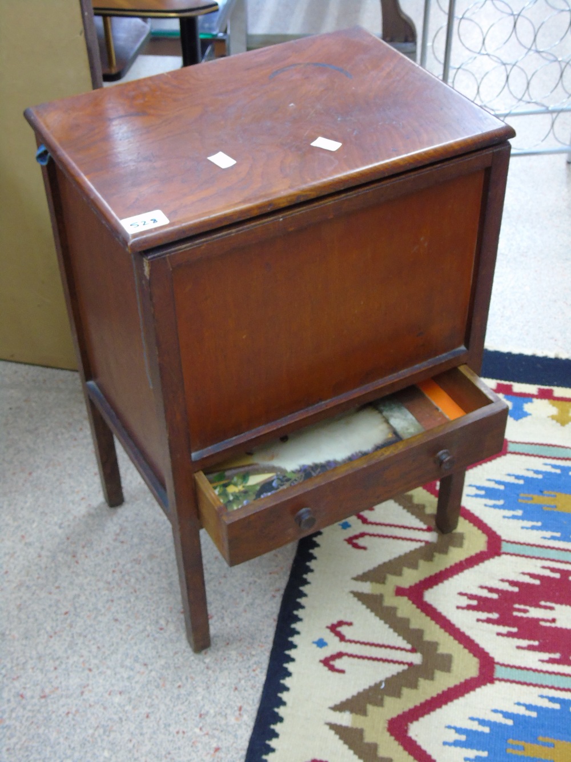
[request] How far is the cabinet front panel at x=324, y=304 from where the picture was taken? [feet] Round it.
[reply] 5 feet
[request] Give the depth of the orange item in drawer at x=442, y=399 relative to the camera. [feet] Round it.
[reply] 5 feet
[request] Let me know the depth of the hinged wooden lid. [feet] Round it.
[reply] 5 feet
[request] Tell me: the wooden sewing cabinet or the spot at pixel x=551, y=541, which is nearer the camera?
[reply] the wooden sewing cabinet
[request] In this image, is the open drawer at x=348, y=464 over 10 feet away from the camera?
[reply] no
